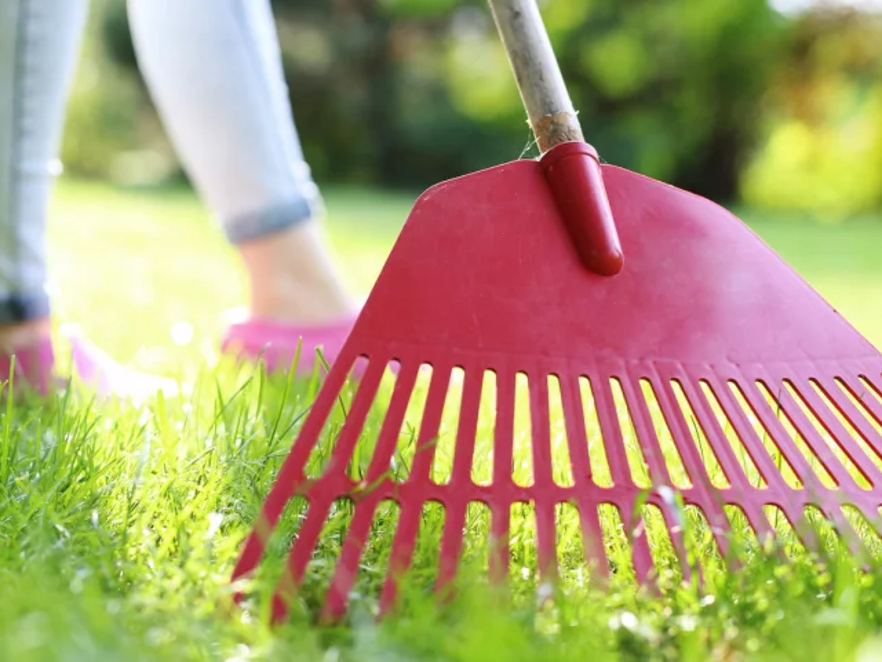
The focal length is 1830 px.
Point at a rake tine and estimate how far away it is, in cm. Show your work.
Position in the image: (350, 557)
Endpoints: (328, 621), (371, 494)
Span in the image = √((371 − 328)² + (621 − 494)²) = 134 px
True span ≈ 8.2 cm
Depth = focal length × true span / span in the image = 1830 × 8.2 / 134 = 112.0 cm
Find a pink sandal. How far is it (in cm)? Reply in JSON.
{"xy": [46, 368], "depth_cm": 154.6}
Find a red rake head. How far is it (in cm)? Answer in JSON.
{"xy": [620, 382], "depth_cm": 124.3}
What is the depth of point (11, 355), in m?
1.523
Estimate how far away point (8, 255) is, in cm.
150.8
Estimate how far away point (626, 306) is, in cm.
127.2
